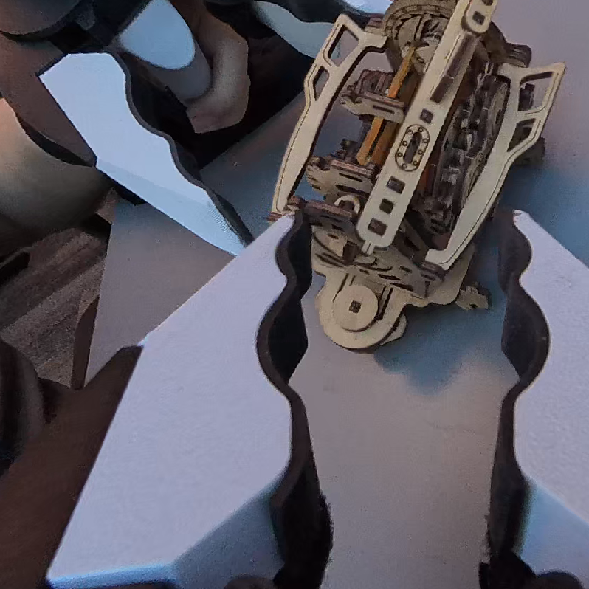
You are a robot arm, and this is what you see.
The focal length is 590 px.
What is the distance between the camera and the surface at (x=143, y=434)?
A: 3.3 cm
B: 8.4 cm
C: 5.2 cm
B

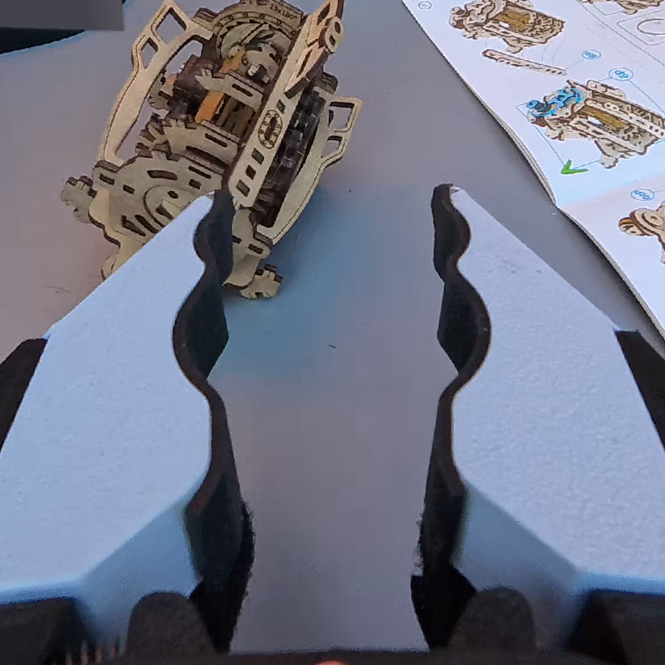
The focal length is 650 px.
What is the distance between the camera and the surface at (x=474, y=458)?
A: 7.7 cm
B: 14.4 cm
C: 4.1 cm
A

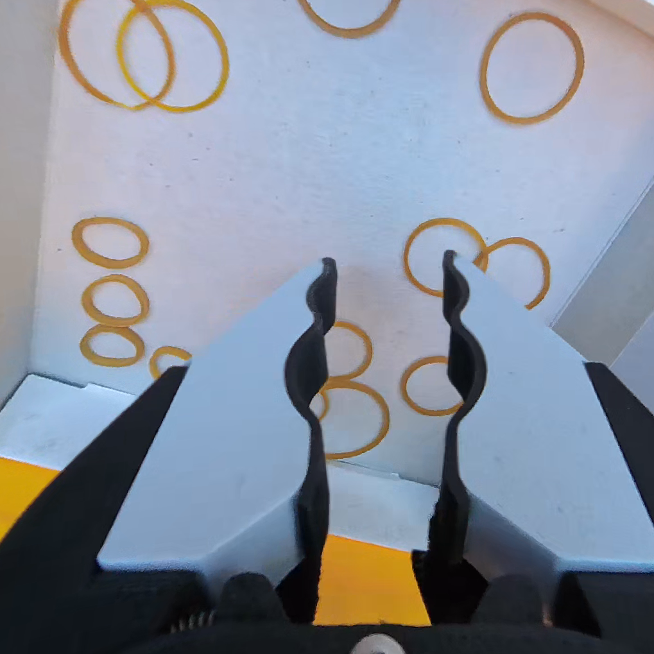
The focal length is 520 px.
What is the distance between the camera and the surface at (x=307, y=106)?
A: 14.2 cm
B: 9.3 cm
A

